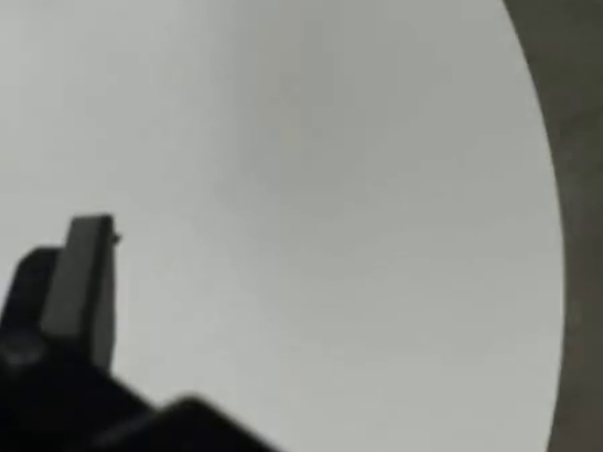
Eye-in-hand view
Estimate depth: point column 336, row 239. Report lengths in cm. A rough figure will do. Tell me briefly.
53 cm from the camera.
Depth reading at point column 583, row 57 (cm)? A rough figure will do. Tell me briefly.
Approximately 141 cm.
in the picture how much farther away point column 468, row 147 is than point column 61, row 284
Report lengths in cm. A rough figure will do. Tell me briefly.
by 40 cm
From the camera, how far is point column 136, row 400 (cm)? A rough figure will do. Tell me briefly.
11 cm.
